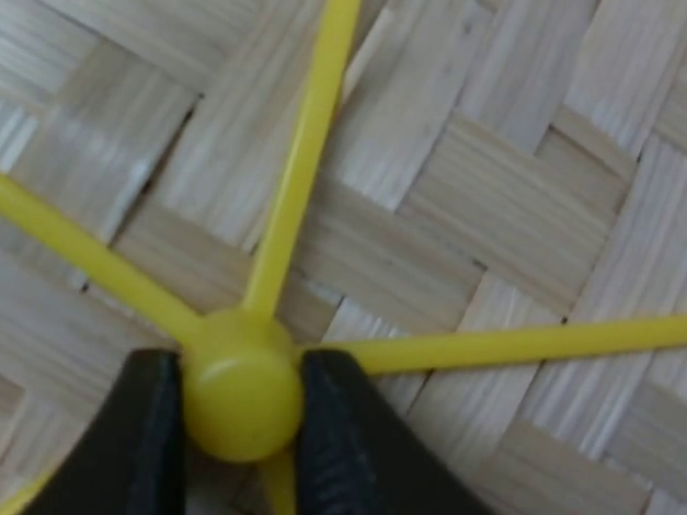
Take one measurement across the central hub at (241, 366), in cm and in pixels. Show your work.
Physical size ≈ 1.7 cm
Endpoints: (240, 310), (244, 462)
Apparent size = √((244 - 240)² + (462 - 310)²) = 152 px
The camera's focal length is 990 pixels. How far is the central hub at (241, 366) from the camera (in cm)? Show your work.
Distance = focal length · physical size / apparent size = 990 · 1.7 / 152 = 11.1 cm
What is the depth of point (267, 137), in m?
0.124
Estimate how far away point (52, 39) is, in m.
0.123
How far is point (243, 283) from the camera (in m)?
0.122
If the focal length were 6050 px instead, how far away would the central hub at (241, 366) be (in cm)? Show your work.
Distance = focal length · physical size / apparent size = 6050 · 1.7 / 152 = 67.7 cm
